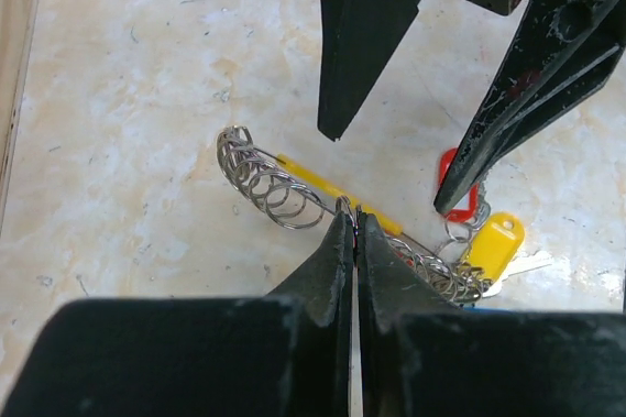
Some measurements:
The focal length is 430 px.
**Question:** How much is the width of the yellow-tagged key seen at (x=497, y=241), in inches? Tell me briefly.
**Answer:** The yellow-tagged key seen at (x=497, y=241) measures 0.9in across.

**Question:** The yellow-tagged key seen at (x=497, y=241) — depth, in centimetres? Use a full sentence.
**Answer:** From where the picture was taken, the yellow-tagged key seen at (x=497, y=241) is about 23.5cm away.

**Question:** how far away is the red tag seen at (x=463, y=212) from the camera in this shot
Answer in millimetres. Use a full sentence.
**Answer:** In camera coordinates, the red tag seen at (x=463, y=212) has a depth of 247mm.

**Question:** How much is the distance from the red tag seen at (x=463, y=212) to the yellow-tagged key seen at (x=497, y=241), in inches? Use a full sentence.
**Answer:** The direct distance between the red tag seen at (x=463, y=212) and the yellow-tagged key seen at (x=497, y=241) works out to 1.0in.

